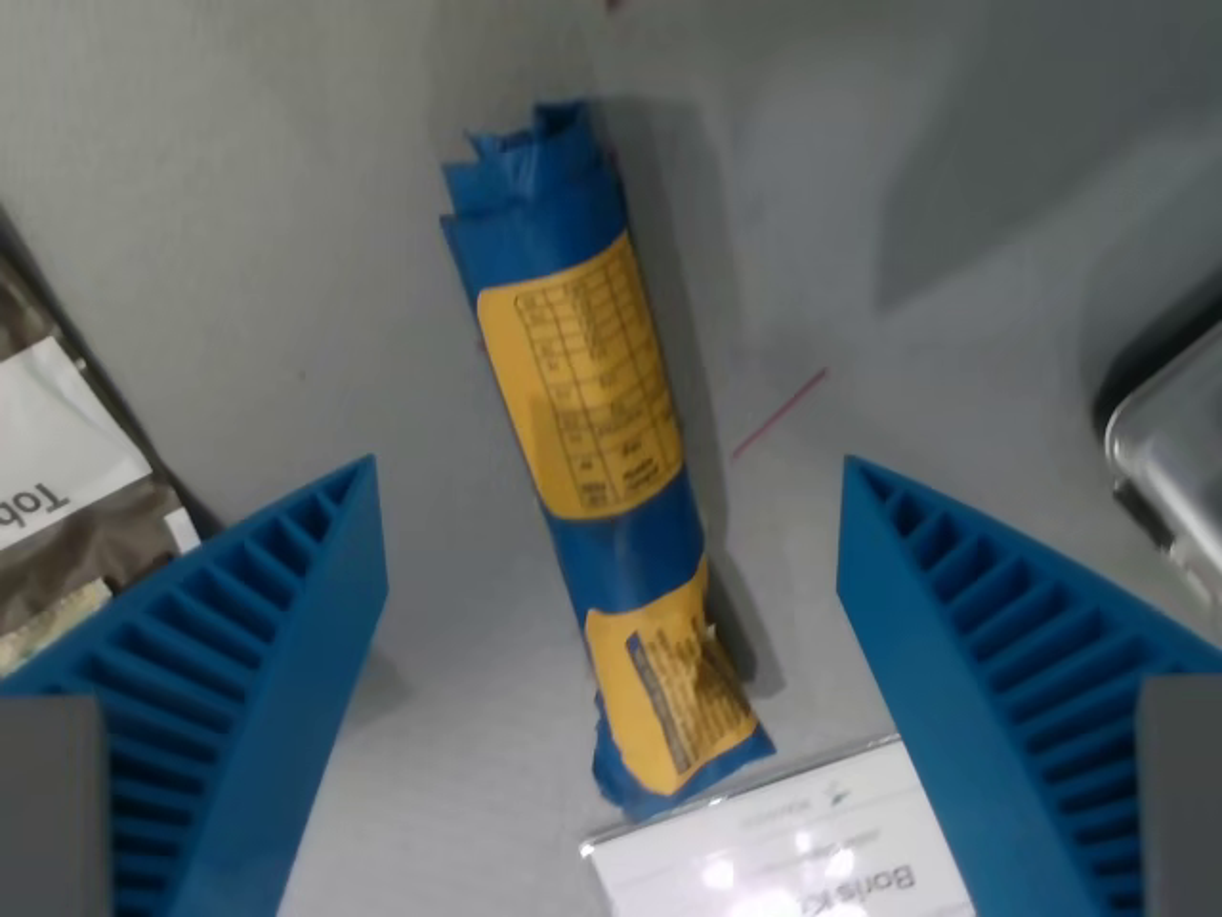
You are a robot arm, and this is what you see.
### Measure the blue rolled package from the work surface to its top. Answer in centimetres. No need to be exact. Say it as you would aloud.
three centimetres

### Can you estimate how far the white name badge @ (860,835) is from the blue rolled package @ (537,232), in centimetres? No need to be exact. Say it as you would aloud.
eighteen centimetres

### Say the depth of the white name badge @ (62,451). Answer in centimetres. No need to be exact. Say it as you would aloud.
twenty-five centimetres

